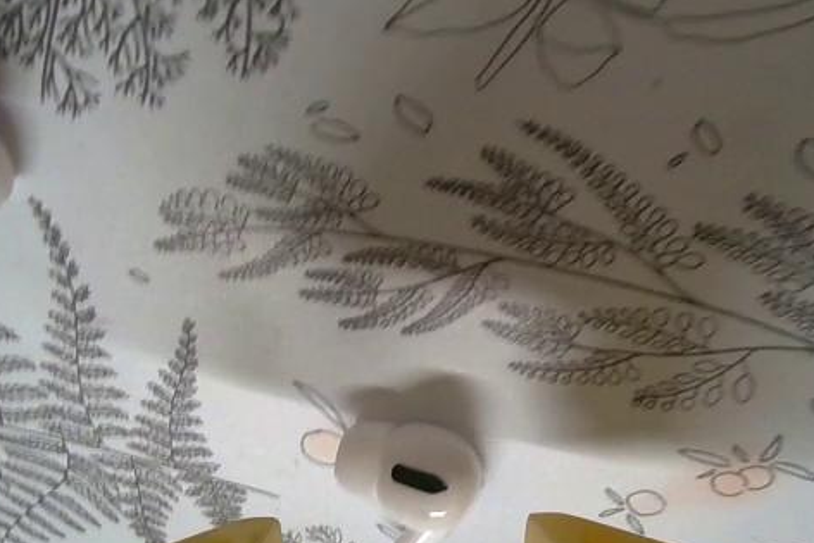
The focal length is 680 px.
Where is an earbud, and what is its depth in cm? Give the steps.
Position in the image: (404, 471)
Endpoints: (346, 433), (455, 525)
Apparent size = sqrt((455 - 346)^2 + (525 - 433)^2) = 143 px
Real size: about 2.3 cm
Distance = focal length * real size / apparent size = 680 * 2.3 / 143 = 10.9 cm
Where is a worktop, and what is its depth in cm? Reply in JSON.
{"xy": [616, 83], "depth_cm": 7.7}
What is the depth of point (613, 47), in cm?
7.5
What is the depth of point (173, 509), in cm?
12.7
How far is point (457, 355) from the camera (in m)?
0.10
